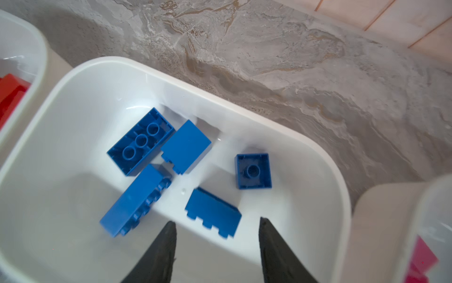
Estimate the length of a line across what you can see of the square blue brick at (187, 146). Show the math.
Real size ≈ 3.9 cm
Opposite edges: (172, 163), (201, 132)
Size in pixels = √((201 - 172)² + (163 - 132)²) = 42 px
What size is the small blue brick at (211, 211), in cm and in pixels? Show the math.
Real size ≈ 4.8 cm
Opposite edges: (189, 199), (237, 226)
Size in pixels = √((237 - 189)² + (226 - 199)²) = 55 px
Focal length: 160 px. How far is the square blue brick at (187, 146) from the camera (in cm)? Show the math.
Depth = focal length × real size / size in pixels = 160 × 3.9 / 42 = 14.9 cm
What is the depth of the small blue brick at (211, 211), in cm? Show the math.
Depth = focal length × real size / size in pixels = 160 × 4.8 / 55 = 14.0 cm
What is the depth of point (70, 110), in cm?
14.0
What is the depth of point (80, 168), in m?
0.170
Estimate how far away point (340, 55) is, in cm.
20.5
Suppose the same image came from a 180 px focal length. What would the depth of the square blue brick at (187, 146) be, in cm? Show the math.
Depth = focal length × real size / size in pixels = 180 × 3.9 / 42 = 16.7 cm
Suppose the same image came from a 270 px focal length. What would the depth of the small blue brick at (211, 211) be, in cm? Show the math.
Depth = focal length × real size / size in pixels = 270 × 4.8 / 55 = 23.6 cm
